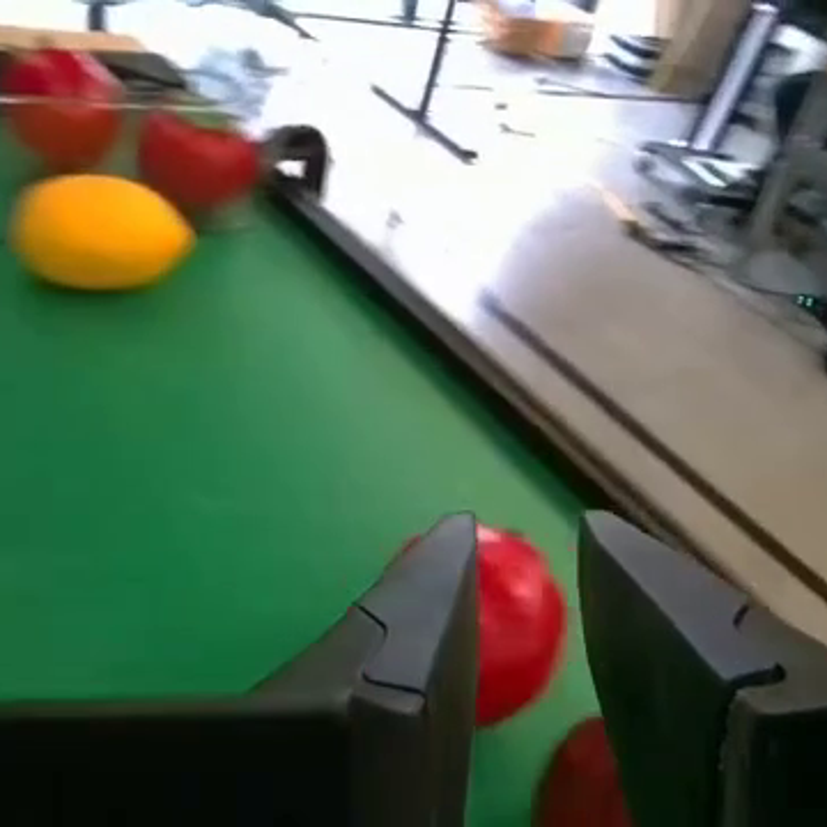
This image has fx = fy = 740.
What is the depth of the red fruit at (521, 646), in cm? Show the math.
True span ≈ 5.7 cm
Edges: (521, 536), (521, 708)
Span in pixels = 708 − 536 = 172 px
Depth = focal length × true span / span in pixels = 740 × 5.7 / 172 = 24.5 cm
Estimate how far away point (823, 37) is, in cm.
307.4
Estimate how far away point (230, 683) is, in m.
0.257
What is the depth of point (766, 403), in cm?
238.8
